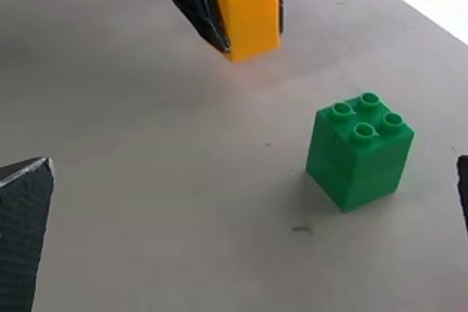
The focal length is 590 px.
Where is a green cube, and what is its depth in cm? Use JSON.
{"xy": [359, 145], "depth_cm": 24.6}
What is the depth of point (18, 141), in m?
0.288
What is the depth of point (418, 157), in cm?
28.9
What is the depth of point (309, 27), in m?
0.377
